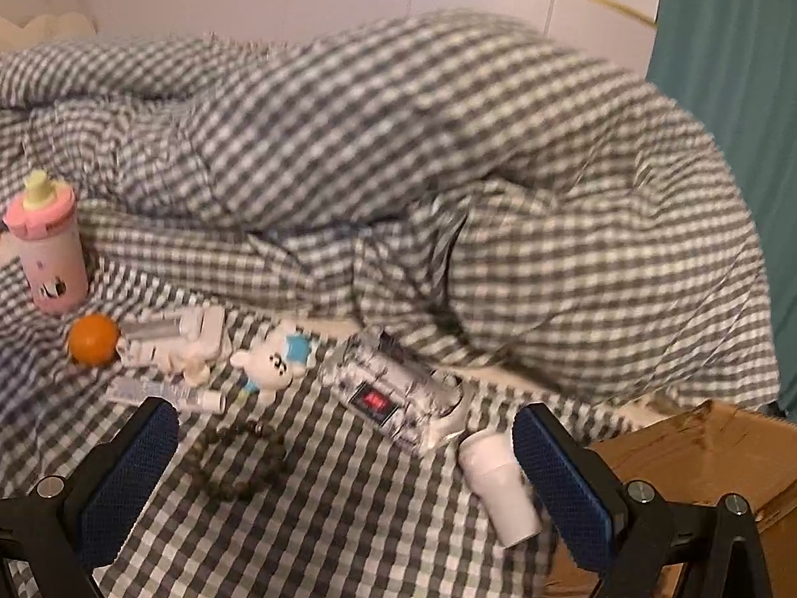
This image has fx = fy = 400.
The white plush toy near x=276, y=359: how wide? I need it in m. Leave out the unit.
0.063
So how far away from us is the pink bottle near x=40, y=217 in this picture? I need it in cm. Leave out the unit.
31.6
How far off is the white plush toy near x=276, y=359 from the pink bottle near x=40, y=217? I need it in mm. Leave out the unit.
282
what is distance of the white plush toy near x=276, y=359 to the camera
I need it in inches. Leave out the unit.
13.3
